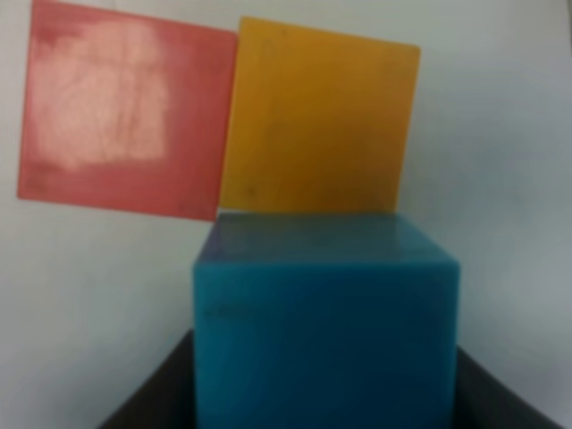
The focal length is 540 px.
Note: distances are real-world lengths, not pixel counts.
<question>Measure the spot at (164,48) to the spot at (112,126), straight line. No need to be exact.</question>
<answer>2 cm</answer>
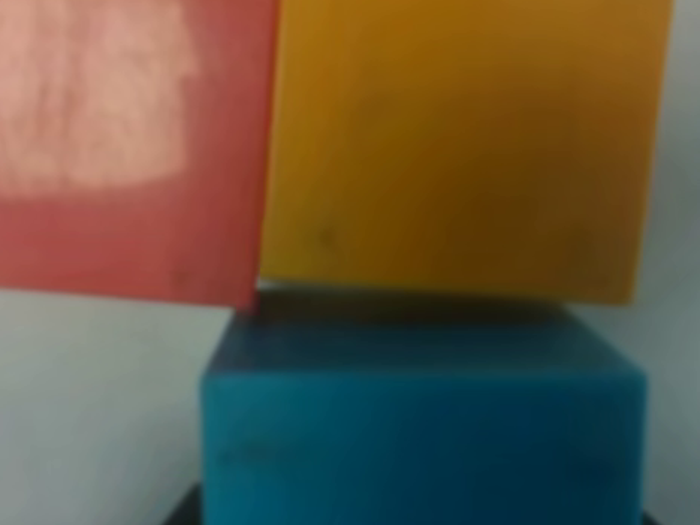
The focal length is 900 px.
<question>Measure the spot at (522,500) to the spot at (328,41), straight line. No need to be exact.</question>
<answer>5 cm</answer>
